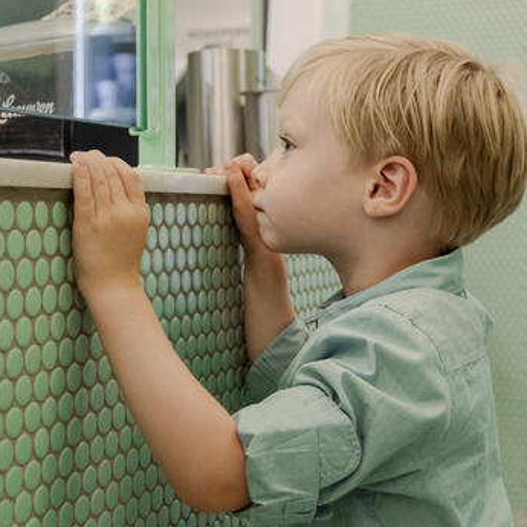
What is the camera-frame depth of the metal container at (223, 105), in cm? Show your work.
Edges: (224, 45), (222, 165)
Actual size across the view ≈ 18.3 cm
Size in pixels = √((224 - 222)² + (165 - 45)²) = 120 px
Focal length ≈ 960 px
Distance from the camera = focal length × actual size / size in pixels = 960 × 18.3 / 120 = 146.4 cm
